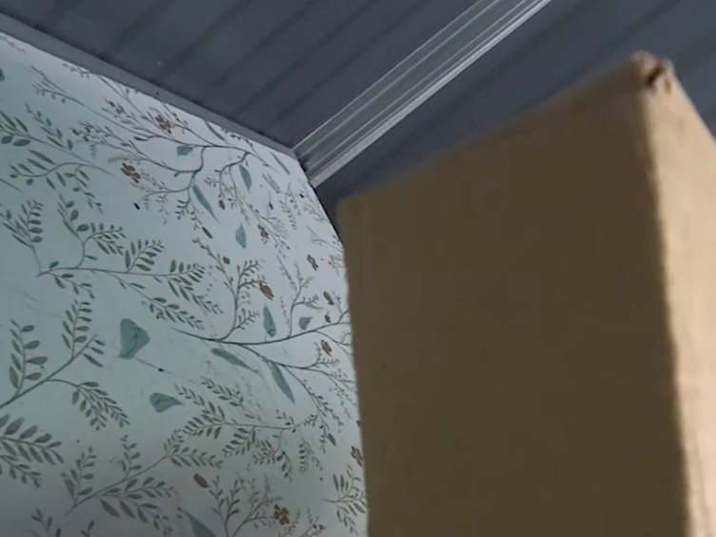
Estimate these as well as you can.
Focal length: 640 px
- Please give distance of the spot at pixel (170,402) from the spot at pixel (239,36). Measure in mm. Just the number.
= 373
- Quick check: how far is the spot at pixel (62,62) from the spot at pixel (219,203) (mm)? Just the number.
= 136
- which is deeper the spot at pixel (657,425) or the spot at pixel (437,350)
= spot at pixel (437,350)
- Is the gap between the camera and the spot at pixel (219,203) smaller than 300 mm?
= No
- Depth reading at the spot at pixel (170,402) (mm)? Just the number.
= 395
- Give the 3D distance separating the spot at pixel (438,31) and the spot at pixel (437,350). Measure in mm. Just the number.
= 764
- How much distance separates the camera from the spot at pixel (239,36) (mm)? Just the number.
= 655
